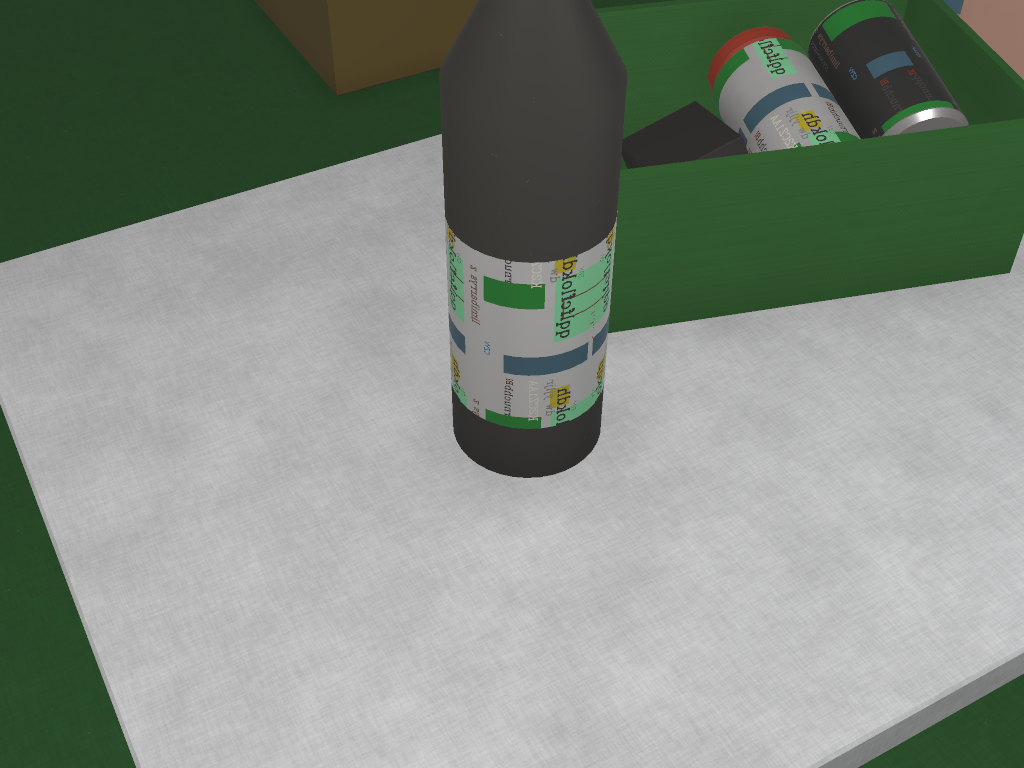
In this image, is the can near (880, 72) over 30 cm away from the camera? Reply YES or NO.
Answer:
YES
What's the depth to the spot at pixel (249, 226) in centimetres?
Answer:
88.9
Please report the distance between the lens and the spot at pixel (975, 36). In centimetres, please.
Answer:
84.7
